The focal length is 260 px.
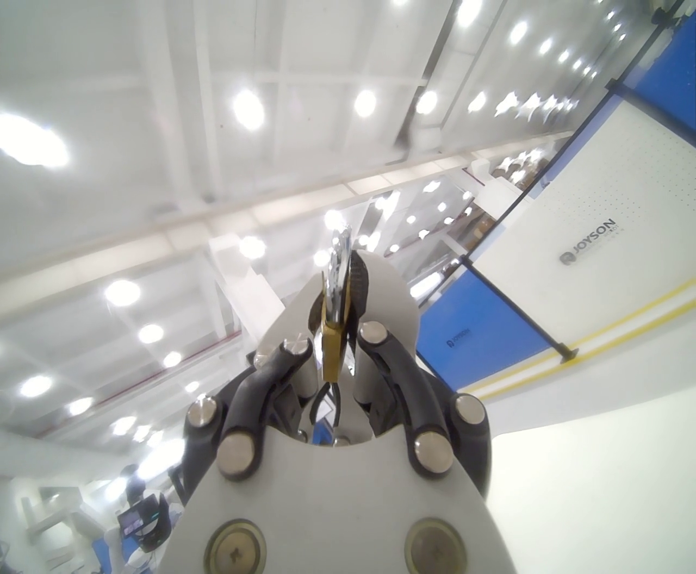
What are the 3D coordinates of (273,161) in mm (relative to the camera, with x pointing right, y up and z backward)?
(-1147, 1932, -4264)

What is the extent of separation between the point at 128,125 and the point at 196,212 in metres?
1.376

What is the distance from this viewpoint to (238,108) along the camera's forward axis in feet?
11.459

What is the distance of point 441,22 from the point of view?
4.151 m

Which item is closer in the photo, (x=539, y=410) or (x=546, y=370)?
(x=539, y=410)

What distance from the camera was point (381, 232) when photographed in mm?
6380

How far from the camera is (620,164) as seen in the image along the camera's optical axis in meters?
1.388

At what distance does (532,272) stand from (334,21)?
4.118 meters

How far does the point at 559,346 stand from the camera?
2.069 meters

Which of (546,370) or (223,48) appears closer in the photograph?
(546,370)

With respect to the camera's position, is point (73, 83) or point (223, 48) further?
point (223, 48)

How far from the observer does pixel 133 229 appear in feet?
11.903

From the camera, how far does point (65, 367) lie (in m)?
3.845

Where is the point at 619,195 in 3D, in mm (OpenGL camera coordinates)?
(1663, 505, -1455)

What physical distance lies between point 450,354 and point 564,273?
62.83 inches

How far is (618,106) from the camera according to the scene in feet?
4.220

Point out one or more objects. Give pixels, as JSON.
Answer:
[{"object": "silver shackle", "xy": [341, 253]}, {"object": "padlock", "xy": [331, 347]}]

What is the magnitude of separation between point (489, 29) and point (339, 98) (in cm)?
337.4
